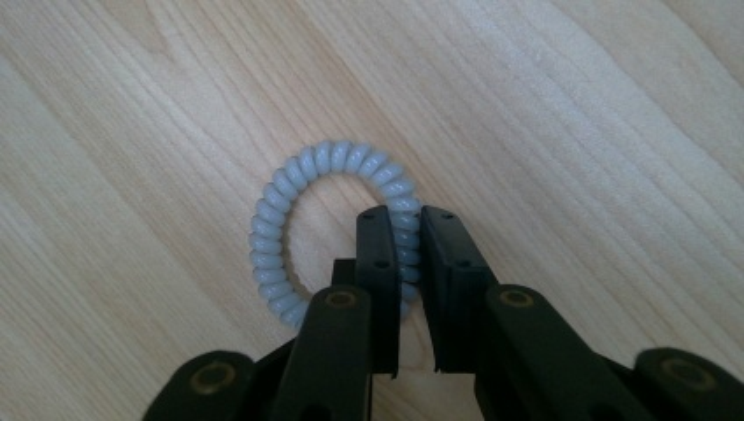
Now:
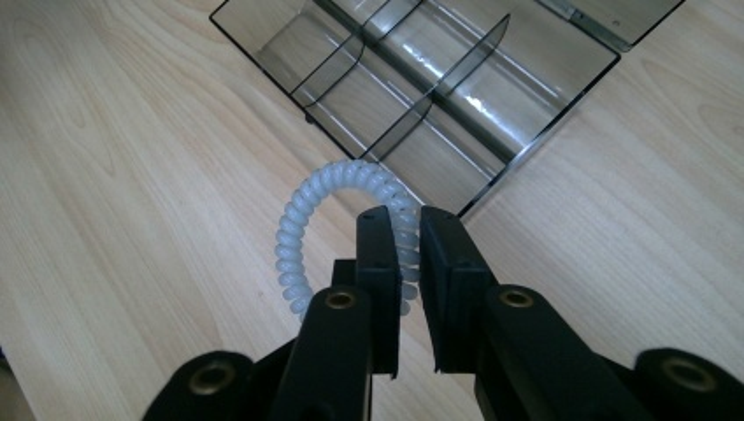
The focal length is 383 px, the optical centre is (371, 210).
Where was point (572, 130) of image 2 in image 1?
out of view
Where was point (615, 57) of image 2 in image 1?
out of view
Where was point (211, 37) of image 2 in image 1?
out of view
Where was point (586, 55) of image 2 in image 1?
out of view
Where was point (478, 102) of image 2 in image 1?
out of view
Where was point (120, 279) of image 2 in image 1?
out of view
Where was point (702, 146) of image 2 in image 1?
out of view
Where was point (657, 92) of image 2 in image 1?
out of view
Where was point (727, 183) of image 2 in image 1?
out of view
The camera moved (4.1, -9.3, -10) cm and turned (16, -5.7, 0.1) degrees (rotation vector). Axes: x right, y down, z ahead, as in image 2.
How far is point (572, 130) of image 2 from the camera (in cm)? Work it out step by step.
Same point in image 1: out of view, so can't triangulate
Depth ≈ 21.7 cm
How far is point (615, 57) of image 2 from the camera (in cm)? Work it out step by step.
Same point in image 1: out of view, so can't triangulate
Depth ≈ 17.6 cm
